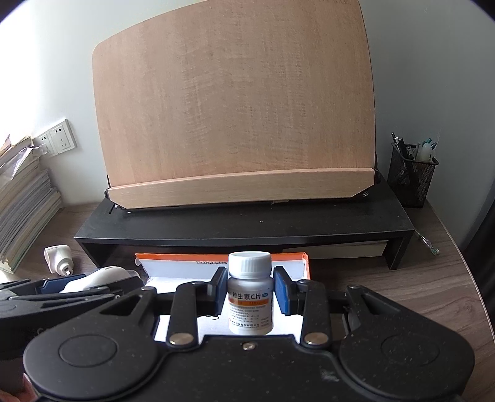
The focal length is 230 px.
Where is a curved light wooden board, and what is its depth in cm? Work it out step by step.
Pixel: (298, 183)
Opposite edges: (240, 173), (241, 201)
Size in pixels = √((241 − 240)² + (201 − 173)²) = 28 px
Real size ≈ 3.5 cm
Depth = focal length × real size ÷ size in pixels = 230 × 3.5 ÷ 28 = 28.8 cm
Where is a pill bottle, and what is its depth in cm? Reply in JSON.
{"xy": [250, 285], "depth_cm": 12.5}
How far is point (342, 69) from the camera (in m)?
0.212
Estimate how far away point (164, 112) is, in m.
0.264
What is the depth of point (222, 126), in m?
0.264
